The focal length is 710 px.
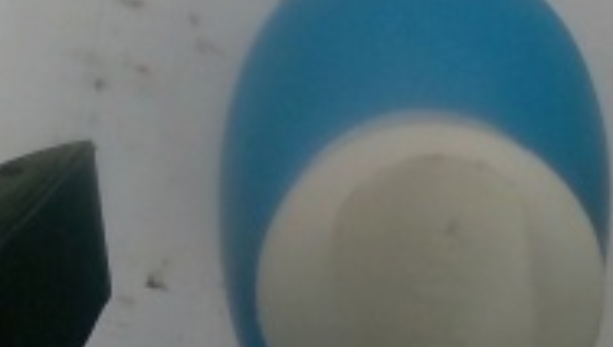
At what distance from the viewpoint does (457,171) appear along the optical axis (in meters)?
0.061

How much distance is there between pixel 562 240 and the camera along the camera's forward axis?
6.3 cm

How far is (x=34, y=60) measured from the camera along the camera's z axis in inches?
10.17

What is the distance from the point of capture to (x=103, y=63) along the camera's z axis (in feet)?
0.840

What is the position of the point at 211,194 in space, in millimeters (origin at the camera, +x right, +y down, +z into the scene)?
(-34, 7, 263)

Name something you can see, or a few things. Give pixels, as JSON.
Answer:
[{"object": "white cap", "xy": [427, 306]}]

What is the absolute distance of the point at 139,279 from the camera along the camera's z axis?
0.272 metres

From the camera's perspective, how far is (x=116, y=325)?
277mm

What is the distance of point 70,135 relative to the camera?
0.263m

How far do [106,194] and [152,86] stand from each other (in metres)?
0.044

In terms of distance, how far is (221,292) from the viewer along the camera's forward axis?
10.64 inches

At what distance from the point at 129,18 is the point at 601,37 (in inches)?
6.50

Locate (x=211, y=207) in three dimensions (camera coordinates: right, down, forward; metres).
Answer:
(-0.034, 0.012, 0.264)
